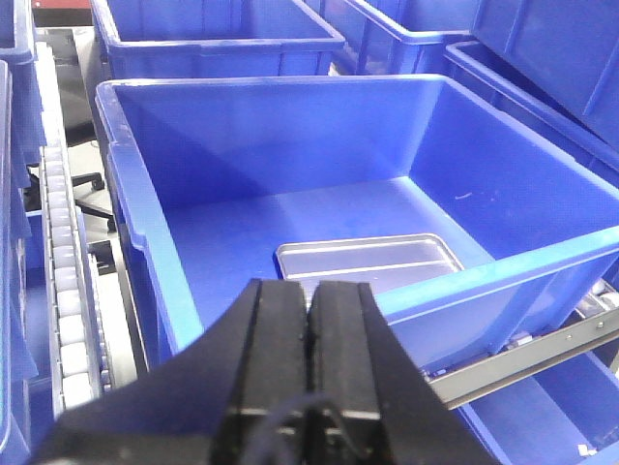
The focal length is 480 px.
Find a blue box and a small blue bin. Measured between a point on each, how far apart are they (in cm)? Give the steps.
Blue box: at (300, 160), depth ≈ 63.4 cm
Small blue bin: at (207, 50), depth ≈ 65.2 cm
Gap across the image ≈ 19.6 cm
Depth gap = 65.2 − 63.4 = 1.8 cm
Distance = √(gap across the image² + depth gap²) = √(19.6² + 1.8²) = 19.7 cm
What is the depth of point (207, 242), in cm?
55.7
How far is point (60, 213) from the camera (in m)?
0.625
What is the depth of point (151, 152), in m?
0.542
